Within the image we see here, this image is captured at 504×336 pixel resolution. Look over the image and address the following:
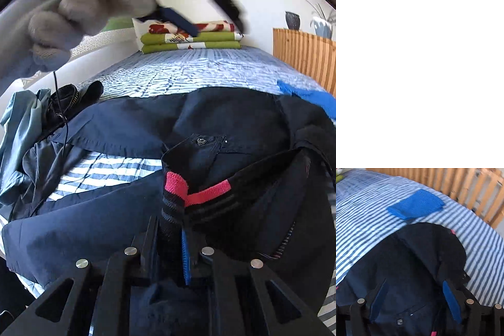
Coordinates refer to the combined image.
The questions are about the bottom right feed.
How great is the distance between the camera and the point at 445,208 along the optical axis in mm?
400

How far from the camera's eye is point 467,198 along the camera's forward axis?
476 millimetres

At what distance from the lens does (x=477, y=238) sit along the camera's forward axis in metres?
0.34

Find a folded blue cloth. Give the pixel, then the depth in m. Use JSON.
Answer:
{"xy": [416, 206], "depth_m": 0.388}

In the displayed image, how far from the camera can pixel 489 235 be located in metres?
0.35

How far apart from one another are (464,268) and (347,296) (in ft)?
1.10

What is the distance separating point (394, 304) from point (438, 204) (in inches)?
15.69

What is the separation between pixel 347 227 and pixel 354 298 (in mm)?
258

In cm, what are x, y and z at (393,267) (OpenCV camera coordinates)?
(-6.8, 4.0, 25.7)

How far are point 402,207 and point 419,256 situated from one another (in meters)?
0.23

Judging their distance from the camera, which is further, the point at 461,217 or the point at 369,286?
the point at 461,217

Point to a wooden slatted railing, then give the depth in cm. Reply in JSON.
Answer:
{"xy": [466, 181], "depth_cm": 41.6}

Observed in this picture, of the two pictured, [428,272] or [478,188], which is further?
[478,188]

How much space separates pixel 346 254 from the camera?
10.37 inches

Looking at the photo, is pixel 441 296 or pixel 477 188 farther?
pixel 477 188

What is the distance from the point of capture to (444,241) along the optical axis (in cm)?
29.3

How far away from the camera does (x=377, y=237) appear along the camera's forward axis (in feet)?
0.99

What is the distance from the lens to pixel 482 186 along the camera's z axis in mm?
360

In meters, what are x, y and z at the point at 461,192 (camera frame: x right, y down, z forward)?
(0.237, -0.337, 0.483)
